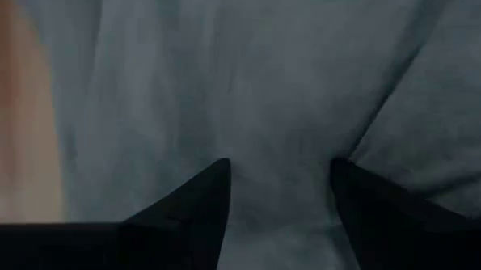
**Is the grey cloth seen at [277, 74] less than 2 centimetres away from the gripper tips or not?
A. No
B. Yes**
A.

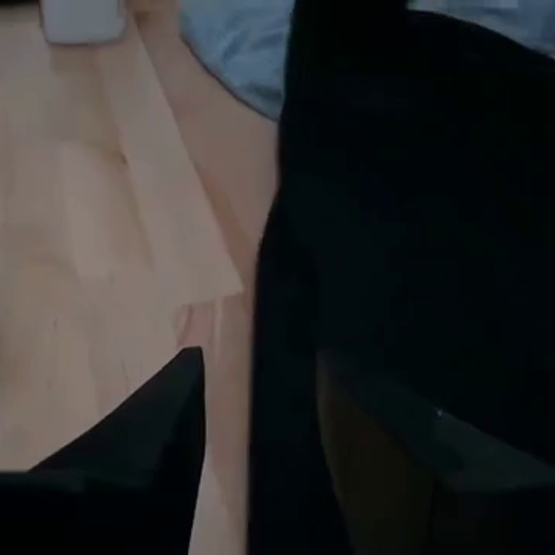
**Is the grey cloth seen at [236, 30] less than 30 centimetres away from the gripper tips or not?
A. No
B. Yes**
A.

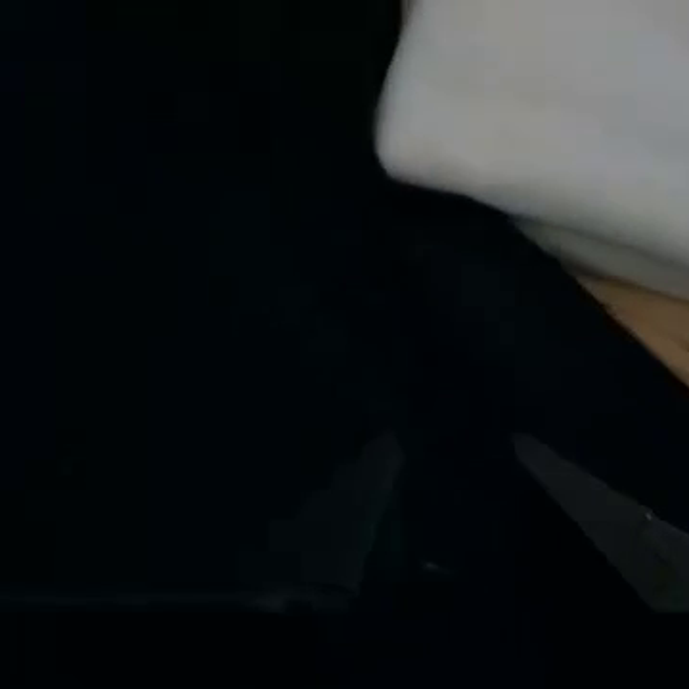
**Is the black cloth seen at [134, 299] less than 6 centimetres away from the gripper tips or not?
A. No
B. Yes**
A.

